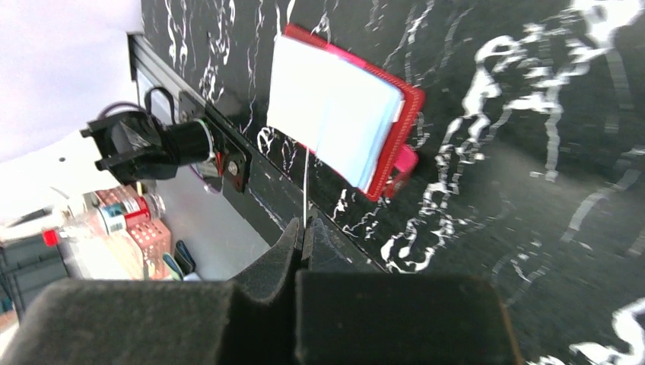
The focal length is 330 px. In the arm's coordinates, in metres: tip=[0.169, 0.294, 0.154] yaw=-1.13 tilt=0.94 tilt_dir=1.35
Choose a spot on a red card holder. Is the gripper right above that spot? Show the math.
Red card holder: at (397, 159)
Where the gripper would land: (450, 164)
Offset right in the image ≈ -0.043 m
Offset up in the image ≈ -0.004 m
Image right, in the arm's axes = (cos(yaw), sin(yaw)) = (cos(-1.13), sin(-1.13)) = (0.427, -0.904)
Image up, in the arm's axes = (-sin(yaw), cos(yaw)) = (0.904, 0.427)
Move = offset right × image right + offset up × image up = -0.043 × (0.427, -0.904) + (-0.004) × (0.904, 0.427) = (-0.022, 0.037) m
Target = tip + move = (0.169, 0.294) + (-0.022, 0.037) = (0.147, 0.331) m
Length of the move = √((-0.022)² + 0.037²) = 0.043 m
Lined up (within 0.02 m)? 0.043 ≥ 0.02, so no
